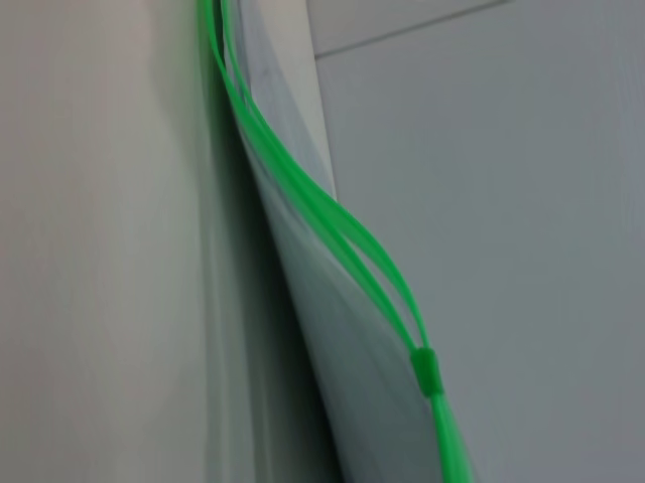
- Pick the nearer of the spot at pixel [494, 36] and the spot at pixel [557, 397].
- The spot at pixel [557, 397]
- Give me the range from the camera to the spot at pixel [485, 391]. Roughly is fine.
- 405 millimetres
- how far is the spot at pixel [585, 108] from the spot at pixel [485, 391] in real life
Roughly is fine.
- 213 millimetres
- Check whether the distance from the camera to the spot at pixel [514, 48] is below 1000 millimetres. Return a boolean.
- True
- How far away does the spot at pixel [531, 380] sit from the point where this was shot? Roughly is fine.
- 397 millimetres
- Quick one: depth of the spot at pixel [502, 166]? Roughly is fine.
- 446 millimetres
